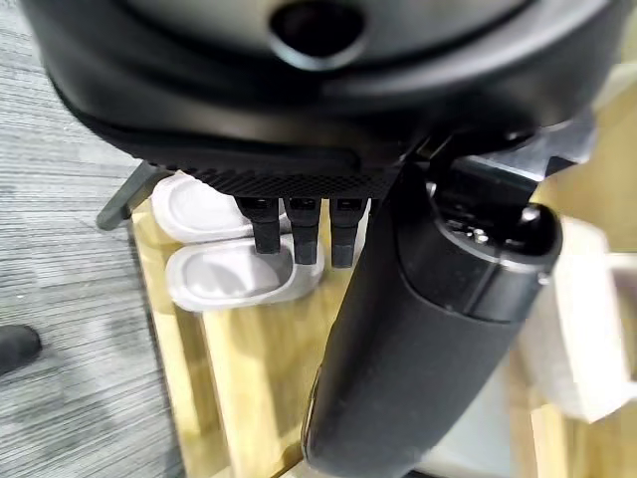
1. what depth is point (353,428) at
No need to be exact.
7 centimetres
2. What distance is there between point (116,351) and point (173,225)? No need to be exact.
37 centimetres
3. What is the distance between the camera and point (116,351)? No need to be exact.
53 centimetres
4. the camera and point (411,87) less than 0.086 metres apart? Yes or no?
yes
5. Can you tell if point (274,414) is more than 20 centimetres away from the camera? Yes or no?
yes
